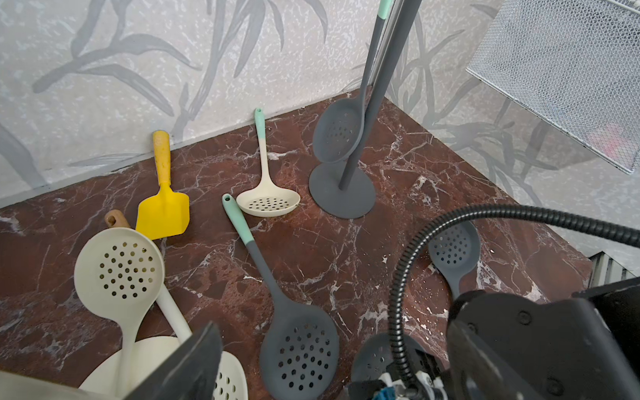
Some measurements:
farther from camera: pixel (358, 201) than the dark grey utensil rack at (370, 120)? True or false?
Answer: True
